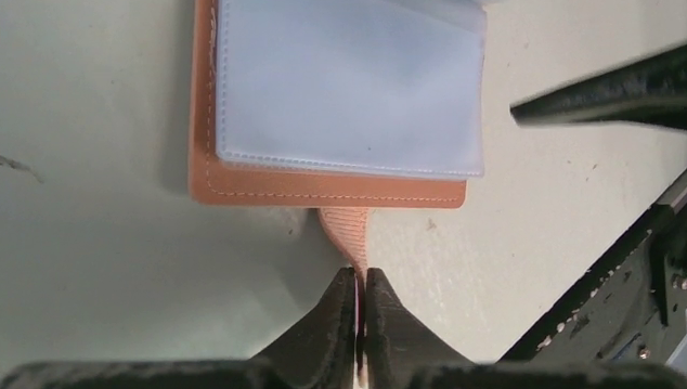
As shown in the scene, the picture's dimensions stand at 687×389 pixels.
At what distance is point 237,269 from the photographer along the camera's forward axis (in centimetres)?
13.9

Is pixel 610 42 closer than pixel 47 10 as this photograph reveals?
No

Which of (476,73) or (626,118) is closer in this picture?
(626,118)

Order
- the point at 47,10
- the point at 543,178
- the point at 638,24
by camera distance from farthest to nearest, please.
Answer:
the point at 638,24 → the point at 543,178 → the point at 47,10

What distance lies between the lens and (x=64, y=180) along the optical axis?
11.3 cm

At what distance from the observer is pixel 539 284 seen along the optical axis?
22.8 centimetres

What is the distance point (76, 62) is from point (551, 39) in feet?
0.603

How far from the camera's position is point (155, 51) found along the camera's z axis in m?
0.120

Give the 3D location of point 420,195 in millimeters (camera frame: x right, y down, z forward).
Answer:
(27, 1, 158)

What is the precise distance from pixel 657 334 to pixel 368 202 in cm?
28.2

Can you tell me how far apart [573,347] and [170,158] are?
23.8 cm

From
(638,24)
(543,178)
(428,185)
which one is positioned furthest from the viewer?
(638,24)

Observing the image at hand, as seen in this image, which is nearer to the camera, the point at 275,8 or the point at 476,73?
the point at 275,8

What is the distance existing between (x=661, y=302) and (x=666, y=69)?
0.279 metres

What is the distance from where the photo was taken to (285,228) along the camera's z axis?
0.479 ft

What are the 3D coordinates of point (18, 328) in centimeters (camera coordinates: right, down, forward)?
(-7.7, 3.2, 11.1)

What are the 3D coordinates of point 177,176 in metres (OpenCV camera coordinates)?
(-0.044, -0.005, 0.127)

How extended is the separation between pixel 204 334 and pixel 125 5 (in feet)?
0.292

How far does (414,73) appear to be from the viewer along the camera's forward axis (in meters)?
0.148

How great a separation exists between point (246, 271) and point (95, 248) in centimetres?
4.1

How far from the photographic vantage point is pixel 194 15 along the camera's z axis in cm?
12.4

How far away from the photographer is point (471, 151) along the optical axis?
164 millimetres

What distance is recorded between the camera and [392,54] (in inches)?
5.64
